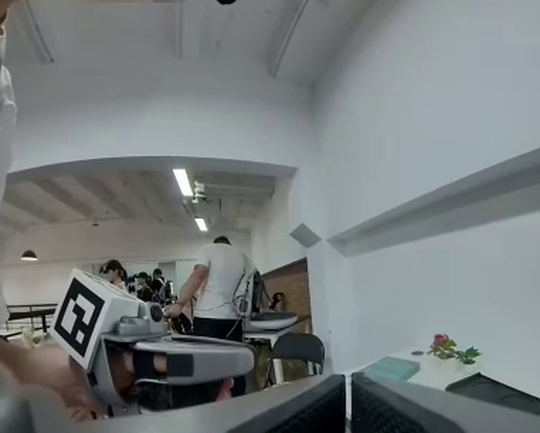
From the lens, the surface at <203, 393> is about 167 millimetres away.
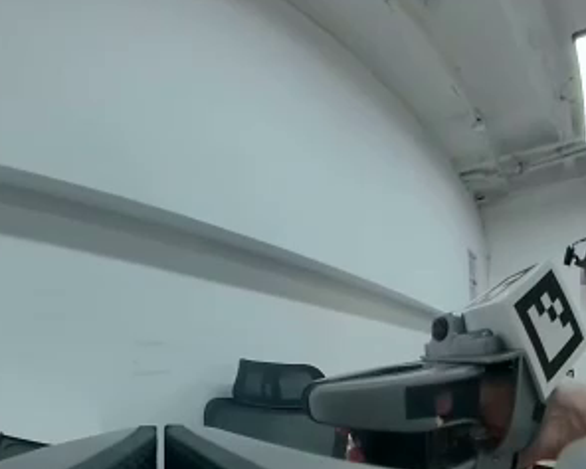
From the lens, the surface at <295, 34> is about 1723 millimetres away.
